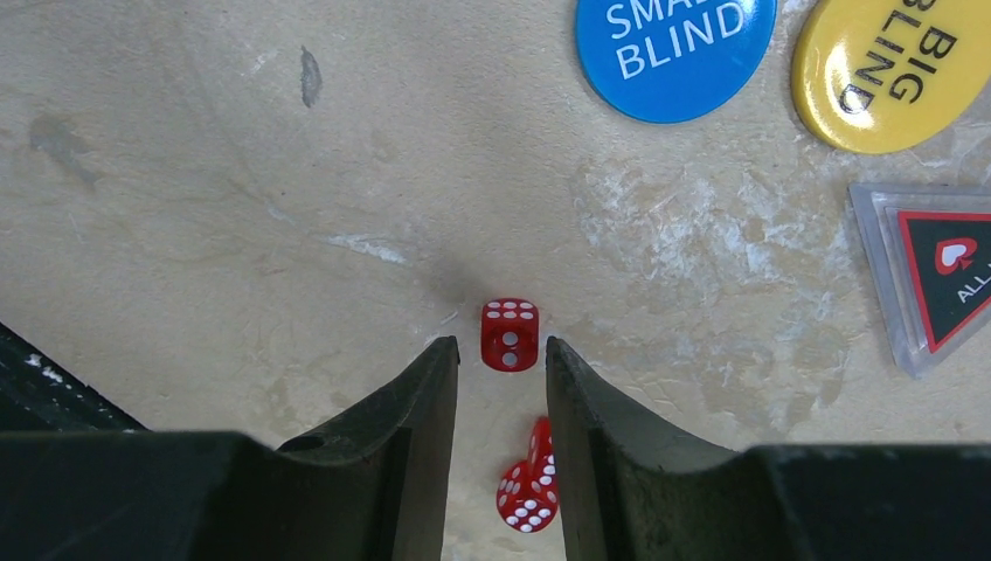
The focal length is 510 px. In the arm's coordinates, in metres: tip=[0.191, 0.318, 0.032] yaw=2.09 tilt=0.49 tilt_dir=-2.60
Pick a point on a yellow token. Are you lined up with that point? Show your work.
Yellow token: at (893, 55)
Where the gripper would land: (498, 370)
Error right in the picture ≈ 0.102 m
Error up in the picture ≈ 0.088 m
Picture right, in the arm's axes = (cos(yaw), sin(yaw)) = (cos(2.09), sin(2.09)) = (-0.496, 0.868)
Picture up, in the arm's axes = (-sin(yaw), cos(yaw)) = (-0.868, -0.496)
Move = error right × picture right + error up × picture up = 0.102 × (-0.496, 0.868) + 0.088 × (-0.868, -0.496) = (-0.127, 0.045) m
Goal = tip + move = (0.191, 0.318) + (-0.127, 0.045) = (0.064, 0.363) m
Length of the move = √((-0.127)² + 0.045²) = 0.135 m
Lined up (within 0.02 m)? 0.135 ≥ 0.02, so no
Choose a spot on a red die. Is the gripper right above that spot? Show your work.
Red die: at (511, 316)
Where the gripper would land: (498, 370)
Error right in the picture ≈ 0.004 m
Error up in the picture ≈ 0.016 m
Picture right, in the arm's axes = (cos(yaw), sin(yaw)) = (cos(2.09), sin(2.09)) = (-0.496, 0.868)
Picture up, in the arm's axes = (-sin(yaw), cos(yaw)) = (-0.868, -0.496)
Move = error right × picture right + error up × picture up = 0.004 × (-0.496, 0.868) + 0.016 × (-0.868, -0.496) = (-0.016, -0.004) m
Goal = tip + move = (0.191, 0.318) + (-0.016, -0.004) = (0.175, 0.314) m
Length of the move = √((-0.016)² + (-0.004)²) = 0.016 m
Lined up (within 0.02 m)? 0.016 < 0.02, so yes
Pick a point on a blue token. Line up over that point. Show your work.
Blue token: at (669, 52)
Where the gripper would land: (498, 370)
Error right in the picture ≈ 0.044 m
Error up in the picture ≈ 0.089 m
Picture right, in the arm's axes = (cos(yaw), sin(yaw)) = (cos(2.09), sin(2.09)) = (-0.496, 0.868)
Picture up, in the arm's axes = (-sin(yaw), cos(yaw)) = (-0.868, -0.496)
Move = error right × picture right + error up × picture up = 0.044 × (-0.496, 0.868) + 0.089 × (-0.868, -0.496) = (-0.099, -0.006) m
Goal = tip + move = (0.191, 0.318) + (-0.099, -0.006) = (0.092, 0.312) m
Length of the move = √((-0.099)² + (-0.006)²) = 0.099 m
Lined up already (within 0.02 m)? 0.099 ≥ 0.02, so no
